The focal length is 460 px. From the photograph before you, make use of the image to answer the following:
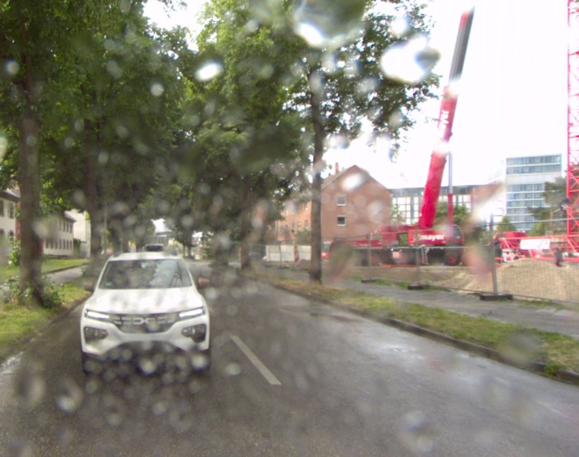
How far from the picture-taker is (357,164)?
67820mm

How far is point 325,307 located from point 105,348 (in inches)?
373

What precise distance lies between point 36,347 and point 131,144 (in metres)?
17.1

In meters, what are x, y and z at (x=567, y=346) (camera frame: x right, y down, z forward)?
(3.91, 1.79, 8.33)

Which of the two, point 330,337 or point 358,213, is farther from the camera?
point 358,213

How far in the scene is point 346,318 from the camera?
11.8 metres

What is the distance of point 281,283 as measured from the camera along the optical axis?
2030cm

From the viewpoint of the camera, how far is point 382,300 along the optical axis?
46.8 ft

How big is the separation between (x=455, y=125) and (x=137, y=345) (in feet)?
164

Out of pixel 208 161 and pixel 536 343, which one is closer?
pixel 536 343

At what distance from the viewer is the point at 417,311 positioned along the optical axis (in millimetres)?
11951

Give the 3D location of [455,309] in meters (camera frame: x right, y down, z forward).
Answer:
(3.73, 1.98, 12.73)

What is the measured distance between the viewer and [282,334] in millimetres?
9101

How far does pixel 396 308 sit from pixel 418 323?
220cm

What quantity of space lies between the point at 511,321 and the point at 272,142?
54.1 ft

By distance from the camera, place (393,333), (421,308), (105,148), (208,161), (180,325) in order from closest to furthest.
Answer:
(180,325), (393,333), (421,308), (105,148), (208,161)

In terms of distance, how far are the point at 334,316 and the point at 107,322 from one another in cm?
786

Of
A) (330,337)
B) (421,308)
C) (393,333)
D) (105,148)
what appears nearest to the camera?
(330,337)

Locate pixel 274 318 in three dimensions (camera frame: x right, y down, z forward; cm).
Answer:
(-44, 215, 1129)

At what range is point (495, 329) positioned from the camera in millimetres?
9760

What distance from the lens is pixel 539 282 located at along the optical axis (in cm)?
3140

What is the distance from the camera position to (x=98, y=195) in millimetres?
20183

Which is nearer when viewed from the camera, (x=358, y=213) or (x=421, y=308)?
(x=421, y=308)
